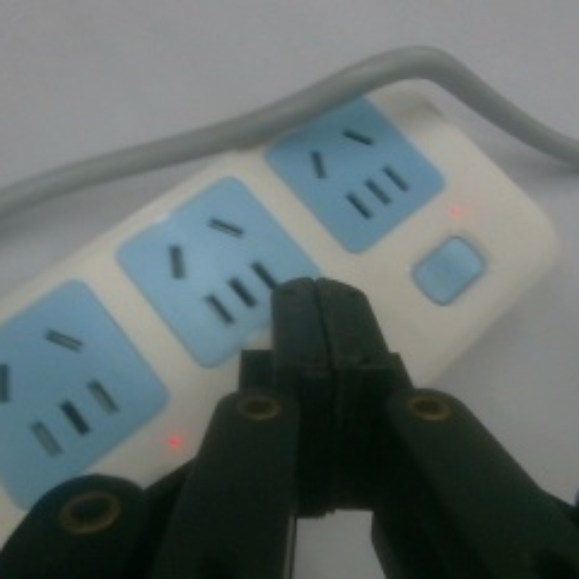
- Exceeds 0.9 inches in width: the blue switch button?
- no
